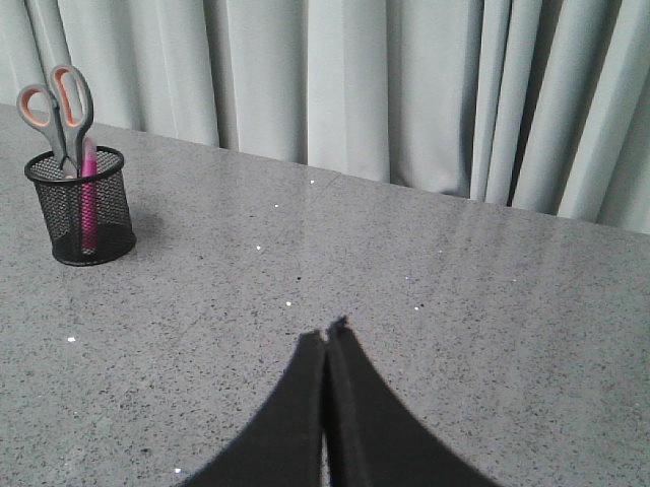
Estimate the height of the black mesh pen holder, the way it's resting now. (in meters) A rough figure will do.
The black mesh pen holder stands 0.09m high.

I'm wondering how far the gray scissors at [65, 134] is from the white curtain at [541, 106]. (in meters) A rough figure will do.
The white curtain at [541, 106] and the gray scissors at [65, 134] sit about 0.54m from each other.

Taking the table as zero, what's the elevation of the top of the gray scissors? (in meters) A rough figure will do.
Measured up from the table, the highest point of the gray scissors is at 0.15m.

